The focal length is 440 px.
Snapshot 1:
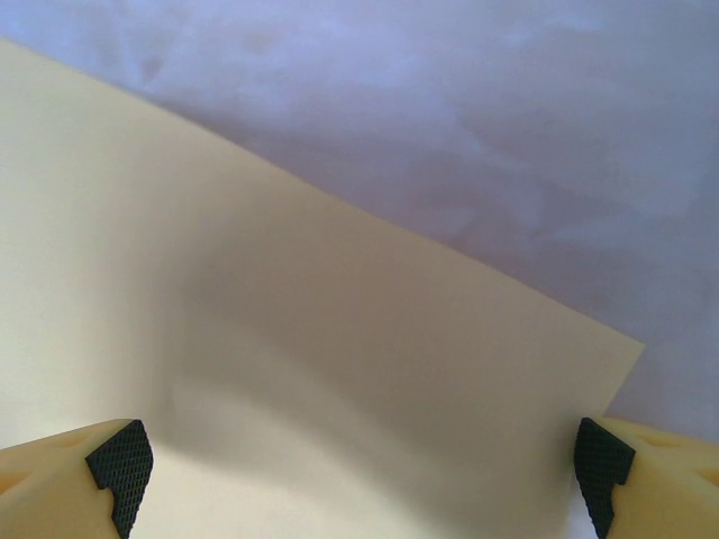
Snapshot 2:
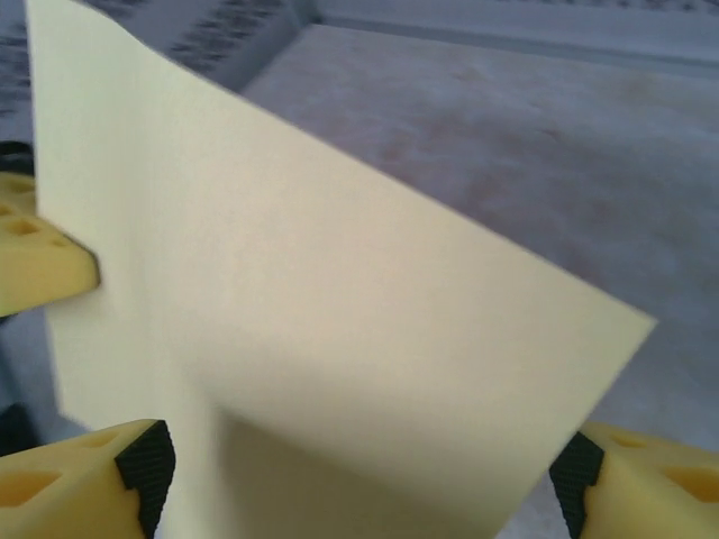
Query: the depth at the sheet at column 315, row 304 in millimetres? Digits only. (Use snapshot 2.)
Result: 102
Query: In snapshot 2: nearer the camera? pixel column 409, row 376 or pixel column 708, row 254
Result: pixel column 409, row 376
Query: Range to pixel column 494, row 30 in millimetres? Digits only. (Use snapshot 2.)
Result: 585
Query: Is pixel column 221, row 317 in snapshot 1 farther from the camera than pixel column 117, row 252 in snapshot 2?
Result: Nope
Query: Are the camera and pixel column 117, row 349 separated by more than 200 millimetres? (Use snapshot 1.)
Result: Nope
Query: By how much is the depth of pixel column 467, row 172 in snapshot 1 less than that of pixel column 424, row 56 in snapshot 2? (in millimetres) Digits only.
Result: 526
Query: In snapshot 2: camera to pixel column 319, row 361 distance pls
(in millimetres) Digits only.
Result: 104
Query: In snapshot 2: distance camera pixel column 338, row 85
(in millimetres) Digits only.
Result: 652
